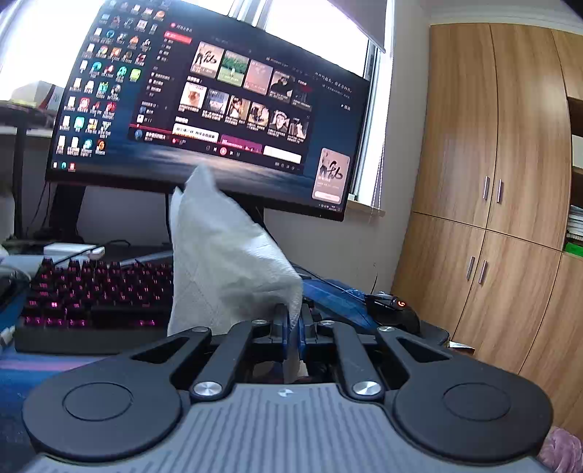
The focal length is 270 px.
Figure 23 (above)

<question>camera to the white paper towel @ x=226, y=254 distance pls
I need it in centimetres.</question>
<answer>13.5</answer>
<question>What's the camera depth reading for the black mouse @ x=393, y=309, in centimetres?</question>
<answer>37.8</answer>
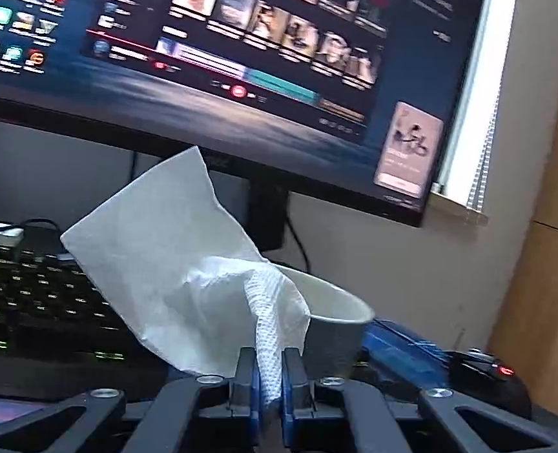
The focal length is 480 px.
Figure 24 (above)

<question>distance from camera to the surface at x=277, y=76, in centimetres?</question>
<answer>50.1</answer>
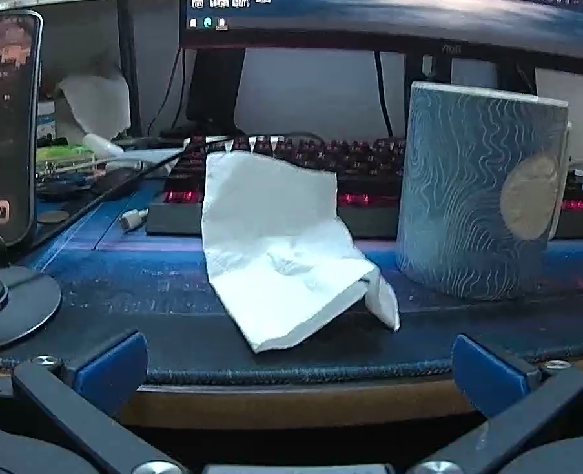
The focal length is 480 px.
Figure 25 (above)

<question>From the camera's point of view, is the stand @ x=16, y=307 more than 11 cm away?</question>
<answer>yes</answer>
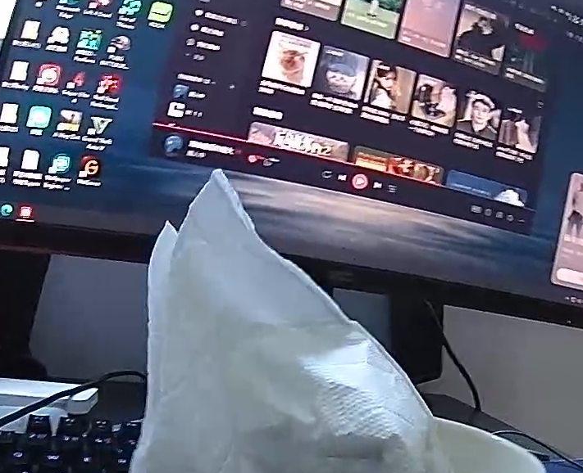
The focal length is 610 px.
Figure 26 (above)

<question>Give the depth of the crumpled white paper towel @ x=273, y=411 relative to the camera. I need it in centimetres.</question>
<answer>13.8</answer>
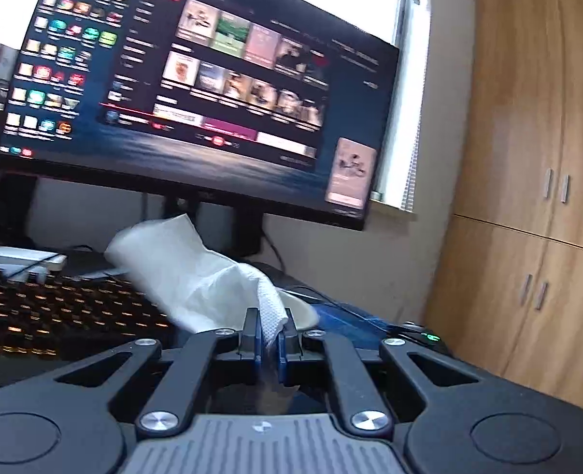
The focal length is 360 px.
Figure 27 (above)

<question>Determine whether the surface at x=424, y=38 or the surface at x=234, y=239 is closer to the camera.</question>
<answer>surface at x=234, y=239</answer>
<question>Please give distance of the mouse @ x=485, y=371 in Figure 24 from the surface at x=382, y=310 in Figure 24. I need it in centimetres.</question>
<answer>60.7</answer>
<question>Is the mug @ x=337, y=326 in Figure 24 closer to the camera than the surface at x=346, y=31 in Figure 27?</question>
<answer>yes</answer>
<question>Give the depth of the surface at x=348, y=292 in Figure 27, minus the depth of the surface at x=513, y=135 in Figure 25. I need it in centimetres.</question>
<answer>86.5</answer>
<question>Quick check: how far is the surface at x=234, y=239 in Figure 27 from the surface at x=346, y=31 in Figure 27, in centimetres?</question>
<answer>44.5</answer>
